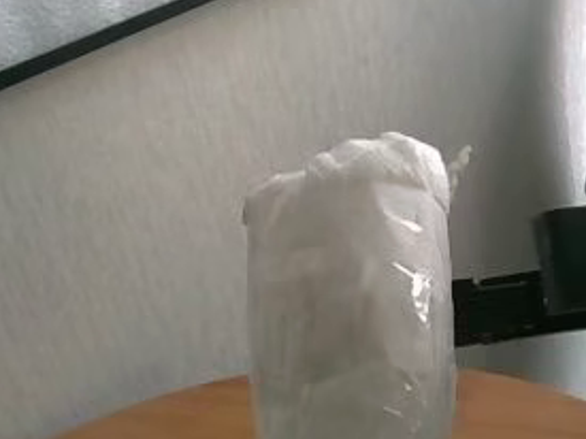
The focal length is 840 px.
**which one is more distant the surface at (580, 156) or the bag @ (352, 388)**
The surface at (580, 156)

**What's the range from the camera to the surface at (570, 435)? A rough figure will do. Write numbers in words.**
Forty-seven centimetres

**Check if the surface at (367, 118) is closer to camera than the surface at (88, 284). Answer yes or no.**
No

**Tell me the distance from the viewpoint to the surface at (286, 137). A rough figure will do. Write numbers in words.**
Eighty-one centimetres

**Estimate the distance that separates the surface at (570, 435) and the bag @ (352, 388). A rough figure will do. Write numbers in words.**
Thirty-seven centimetres

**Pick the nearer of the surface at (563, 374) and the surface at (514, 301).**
The surface at (514, 301)

